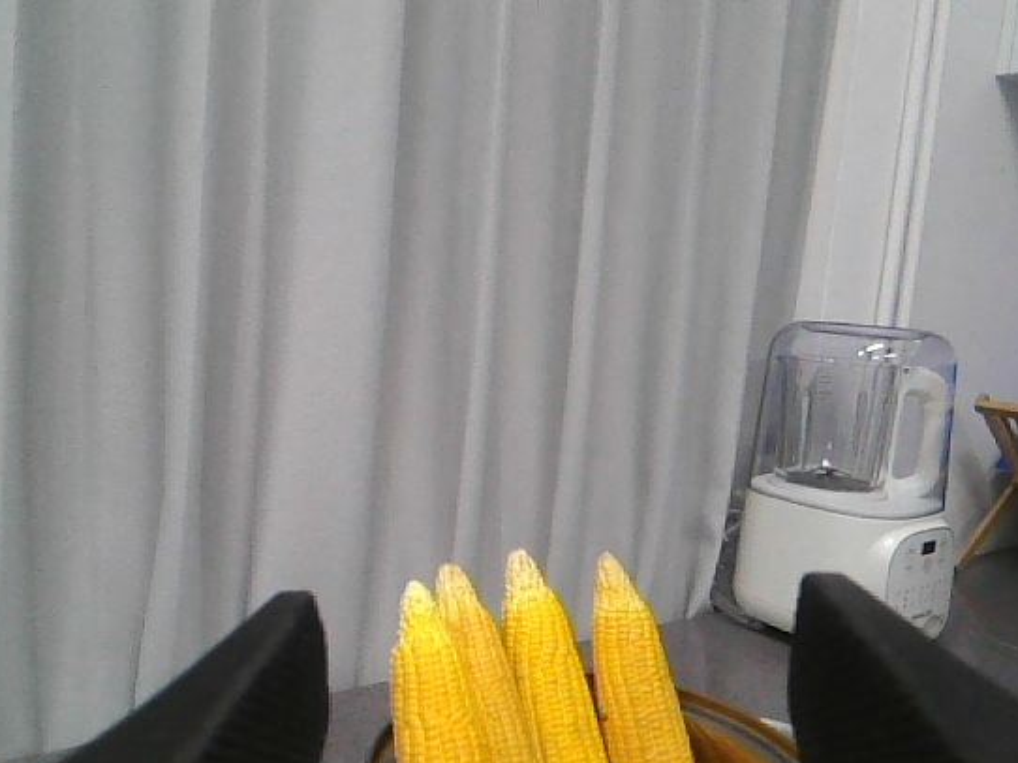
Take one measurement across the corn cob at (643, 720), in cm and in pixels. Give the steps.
True size ≈ 4.5 cm
Opposite edges: (604, 729), (681, 712)
Size in pixels = √((681 - 604)² + (729 - 712)²) = 79 px
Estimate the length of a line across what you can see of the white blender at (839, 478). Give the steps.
True size ≈ 21.9 cm
Opposite edges: (751, 472), (944, 487)
Size in pixels = √((944 - 751)² + (487 - 472)²) = 194 px
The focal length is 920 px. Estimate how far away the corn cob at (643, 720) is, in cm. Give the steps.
Distance from the camera = focal length × true size / size in pixels = 920 × 4.5 / 79 = 52.4 cm
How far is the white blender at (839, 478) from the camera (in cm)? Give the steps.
Distance from the camera = focal length × true size / size in pixels = 920 × 21.9 / 194 = 103.9 cm
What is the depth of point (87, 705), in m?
0.728
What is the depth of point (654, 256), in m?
0.987
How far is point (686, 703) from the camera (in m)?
0.567
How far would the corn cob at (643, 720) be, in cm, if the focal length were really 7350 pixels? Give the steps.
Distance from the camera = focal length × true size / size in pixels = 7350 × 4.5 / 79 = 418.7 cm
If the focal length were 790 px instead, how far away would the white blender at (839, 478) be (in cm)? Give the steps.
Distance from the camera = focal length × true size / size in pixels = 790 × 21.9 / 194 = 89.2 cm
